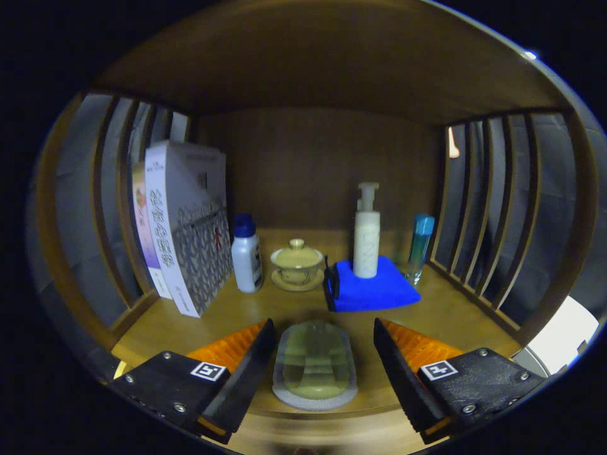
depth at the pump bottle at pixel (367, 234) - 12.4 in
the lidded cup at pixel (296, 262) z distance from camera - 11.5 in
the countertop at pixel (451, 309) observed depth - 9.1 in
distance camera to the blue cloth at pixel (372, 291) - 11.0 in
